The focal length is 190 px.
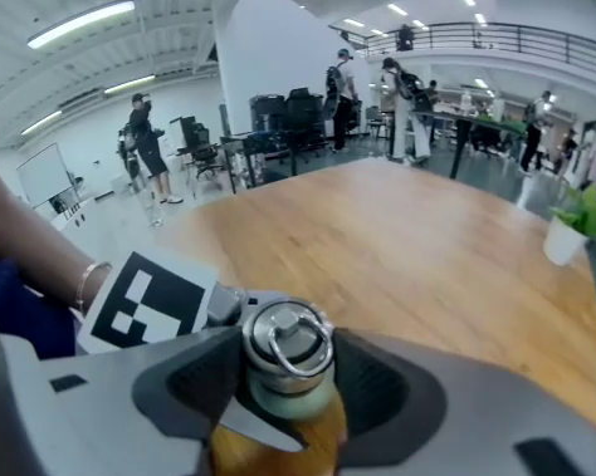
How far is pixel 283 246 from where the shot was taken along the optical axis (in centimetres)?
37.4

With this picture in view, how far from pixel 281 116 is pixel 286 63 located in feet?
3.09

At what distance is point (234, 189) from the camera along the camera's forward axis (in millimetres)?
2475

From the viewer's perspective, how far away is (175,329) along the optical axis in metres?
0.09

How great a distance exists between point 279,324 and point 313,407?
0.07 meters

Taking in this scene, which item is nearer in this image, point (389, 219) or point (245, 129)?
point (389, 219)

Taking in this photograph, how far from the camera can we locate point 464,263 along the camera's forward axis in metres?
0.29

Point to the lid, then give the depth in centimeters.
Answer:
(286, 368), 7.9 centimeters

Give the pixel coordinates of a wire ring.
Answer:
(292, 334)

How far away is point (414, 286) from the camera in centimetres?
26.8

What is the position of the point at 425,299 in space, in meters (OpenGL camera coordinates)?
(0.190, -0.092, -0.247)

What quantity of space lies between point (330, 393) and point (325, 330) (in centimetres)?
5.8

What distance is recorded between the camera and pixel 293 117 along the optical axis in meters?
2.53

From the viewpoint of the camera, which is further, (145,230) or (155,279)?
(145,230)

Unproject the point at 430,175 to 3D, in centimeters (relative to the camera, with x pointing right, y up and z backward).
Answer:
(55.4, 25.8, -68.2)

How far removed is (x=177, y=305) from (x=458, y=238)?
19.53 inches

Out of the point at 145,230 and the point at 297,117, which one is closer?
the point at 145,230

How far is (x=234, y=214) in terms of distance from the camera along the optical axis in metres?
0.51

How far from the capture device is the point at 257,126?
7.825 feet
